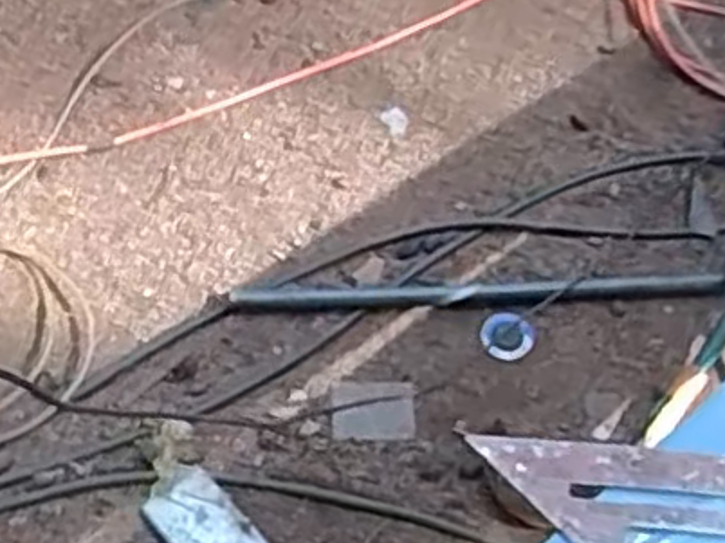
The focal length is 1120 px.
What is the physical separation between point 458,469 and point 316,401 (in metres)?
0.210

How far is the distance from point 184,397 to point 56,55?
2.170 ft

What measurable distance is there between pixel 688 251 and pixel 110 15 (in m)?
0.994

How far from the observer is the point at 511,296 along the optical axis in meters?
1.595

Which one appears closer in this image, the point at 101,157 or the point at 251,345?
the point at 251,345

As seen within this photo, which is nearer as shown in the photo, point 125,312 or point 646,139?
point 125,312

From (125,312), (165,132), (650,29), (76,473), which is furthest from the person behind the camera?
(650,29)

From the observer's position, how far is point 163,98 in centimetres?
176.4

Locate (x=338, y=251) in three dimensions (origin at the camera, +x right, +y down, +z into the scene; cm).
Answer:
(-3.5, -2.8, 161.9)

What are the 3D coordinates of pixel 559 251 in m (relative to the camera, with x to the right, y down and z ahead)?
(0.289, -0.029, 1.648)

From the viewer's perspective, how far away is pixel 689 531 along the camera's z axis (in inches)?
26.34

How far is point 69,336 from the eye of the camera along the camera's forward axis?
1.532m

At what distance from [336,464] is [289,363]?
158 mm

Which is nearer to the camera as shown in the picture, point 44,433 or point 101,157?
point 44,433

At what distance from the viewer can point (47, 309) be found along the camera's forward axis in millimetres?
1547

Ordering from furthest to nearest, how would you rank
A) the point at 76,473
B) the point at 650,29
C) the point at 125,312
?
the point at 650,29 > the point at 125,312 > the point at 76,473

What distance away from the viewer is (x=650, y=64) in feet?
6.158

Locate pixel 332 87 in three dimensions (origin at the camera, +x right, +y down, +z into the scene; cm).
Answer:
(-4.8, -29.6, 181.3)

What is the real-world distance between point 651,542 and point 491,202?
1064 millimetres

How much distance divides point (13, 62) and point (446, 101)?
0.699 metres

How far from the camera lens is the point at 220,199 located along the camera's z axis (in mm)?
1676

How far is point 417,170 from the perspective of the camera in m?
1.721

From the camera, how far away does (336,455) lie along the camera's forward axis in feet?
4.771
